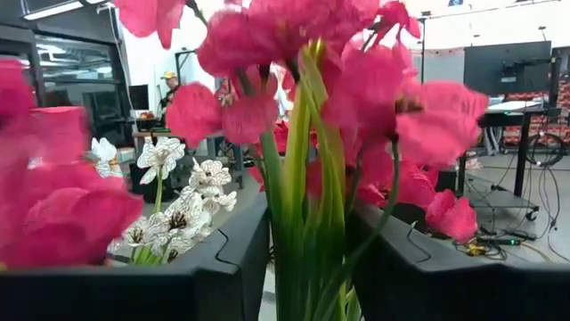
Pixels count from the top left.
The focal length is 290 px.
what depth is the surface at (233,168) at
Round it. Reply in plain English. 3.9 m, roughly.
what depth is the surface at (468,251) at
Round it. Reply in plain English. 2.2 m, roughly.
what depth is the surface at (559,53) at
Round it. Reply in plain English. 2.3 m, roughly.
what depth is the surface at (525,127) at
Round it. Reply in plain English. 2.7 m, roughly.
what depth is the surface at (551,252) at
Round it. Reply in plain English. 2.1 m, roughly.
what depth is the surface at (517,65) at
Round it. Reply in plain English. 2.5 m, roughly.
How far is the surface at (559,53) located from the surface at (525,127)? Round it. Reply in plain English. It's about 0.7 m.
